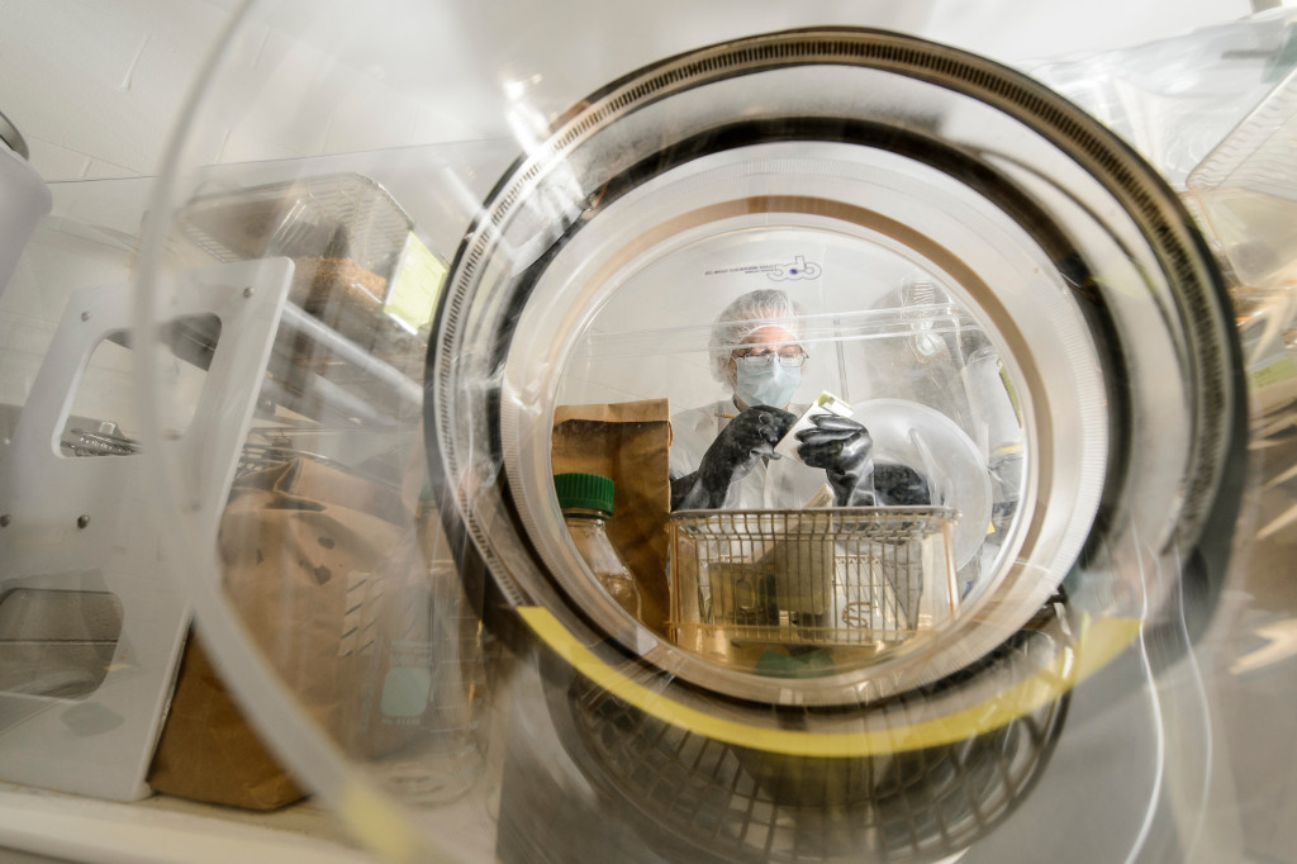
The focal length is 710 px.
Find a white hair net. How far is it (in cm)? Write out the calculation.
Location: (750, 323)
Edge pixels: (708, 350), (788, 298)
Apparent size = √((788 - 708)² + (350 - 298)²) = 95 px
Physical size ≈ 20.4 cm
Distance from the camera = focal length · physical size / apparent size = 710 · 20.4 / 95 = 152.5 cm
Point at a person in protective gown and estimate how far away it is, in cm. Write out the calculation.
Location: (764, 419)
Edge pixels: (709, 338), (845, 504)
Apparent size = √((845 - 709)² + (504 - 338)²) = 215 px
Physical size ≈ 40.9 cm
Distance from the camera = focal length · physical size / apparent size = 710 · 40.9 / 215 = 135.1 cm
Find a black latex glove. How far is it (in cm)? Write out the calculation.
Location: (732, 456)
Edge pixels: (671, 508), (782, 411)
Apparent size = √((782 - 671)² + (508 - 411)²) = 147 px
Physical size ≈ 28.0 cm
Distance from the camera = focal length · physical size / apparent size = 710 · 28.0 / 147 = 135.2 cm
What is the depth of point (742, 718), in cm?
98.1
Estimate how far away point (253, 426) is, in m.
0.89
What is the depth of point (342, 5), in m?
0.87
